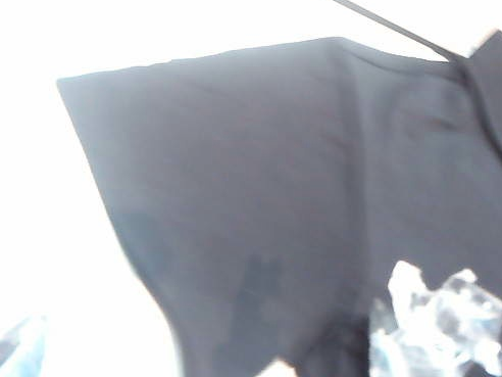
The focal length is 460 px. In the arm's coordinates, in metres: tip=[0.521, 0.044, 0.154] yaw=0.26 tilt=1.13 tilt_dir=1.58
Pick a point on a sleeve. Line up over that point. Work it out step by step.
Sleeve: at (224, 174)
Where the gripper would land: (93, 364)
Offset right in the picture ≈ 0.047 m
Offset up in the picture ≈ 0.091 m
Picture right, in the arm's axes = (cos(yaw), sin(yaw)) = (cos(0.26), sin(0.26)) = (0.966, 0.257)
Picture up, in the arm's axes = (-sin(yaw), cos(yaw)) = (-0.257, 0.966)
Move = offset right × picture right + offset up × picture up = 0.047 × (0.966, 0.257) + 0.091 × (-0.257, 0.966) = (0.022, 0.100) m
New position = tip + move = (0.521, 0.044) + (0.022, 0.100) = (0.543, 0.144) m
Length of the move = √(0.022² + 0.100²) = 0.102 m
Lined up to begin with (within 0.02 m)? 0.102 ≥ 0.02, so no
